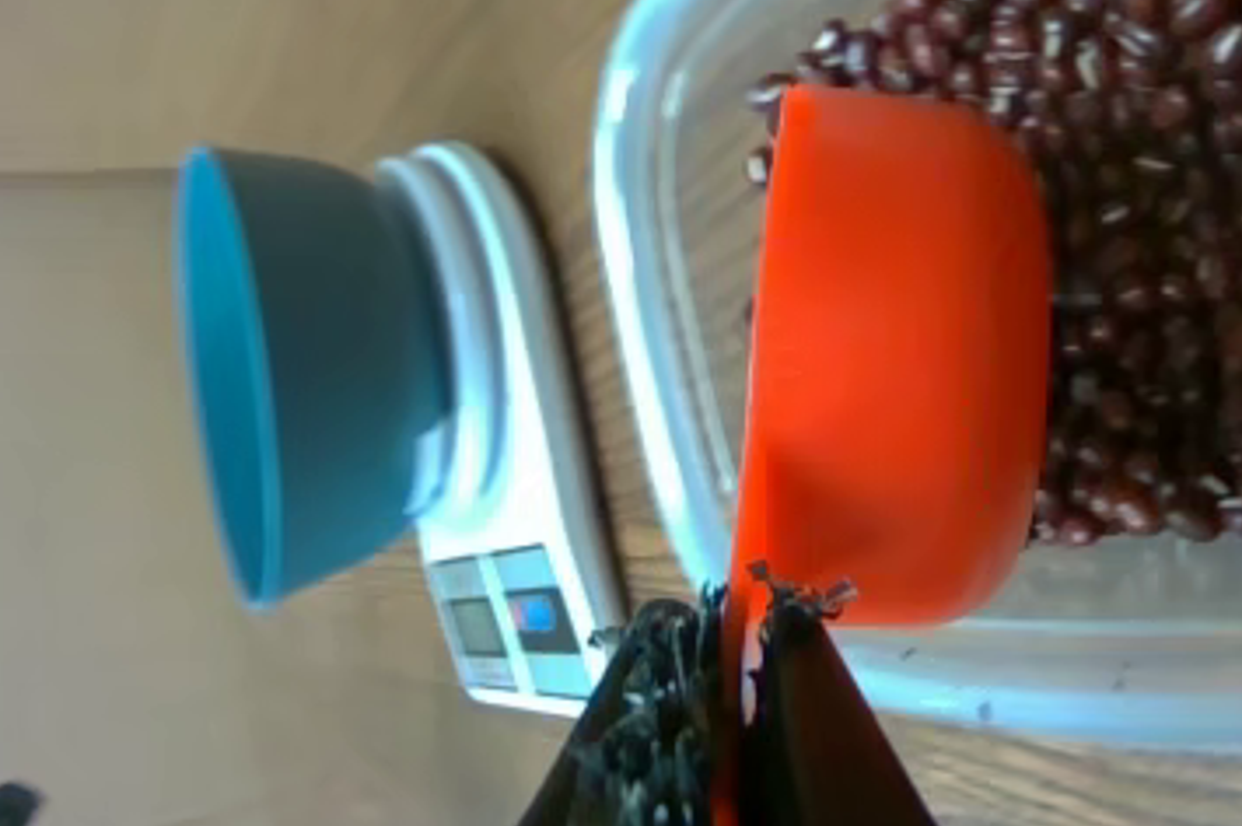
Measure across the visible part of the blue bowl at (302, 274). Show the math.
True size ≈ 13.8 cm
Opposite edges: (286, 159), (348, 564)
Apparent size = √((348 − 286)² + (564 − 159)²) = 410 px
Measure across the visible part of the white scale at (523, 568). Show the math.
True size ≈ 21.2 cm
Opposite edges: (427, 149), (551, 713)
Apparent size = √((551 − 427)² + (713 − 149)²) = 577 px
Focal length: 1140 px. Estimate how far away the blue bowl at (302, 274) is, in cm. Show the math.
Distance from the camera = focal length × true size / apparent size = 1140 × 13.8 / 410 = 38.4 cm
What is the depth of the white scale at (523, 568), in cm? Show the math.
Distance from the camera = focal length × true size / apparent size = 1140 × 21.2 / 577 = 41.9 cm
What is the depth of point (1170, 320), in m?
0.152
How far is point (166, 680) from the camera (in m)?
1.057
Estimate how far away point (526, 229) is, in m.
0.403
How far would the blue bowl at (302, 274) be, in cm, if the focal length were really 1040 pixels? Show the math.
Distance from the camera = focal length × true size / apparent size = 1040 × 13.8 / 410 = 35.0 cm
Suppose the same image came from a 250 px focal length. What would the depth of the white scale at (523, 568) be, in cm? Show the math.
Distance from the camera = focal length × true size / apparent size = 250 × 21.2 / 577 = 9.2 cm
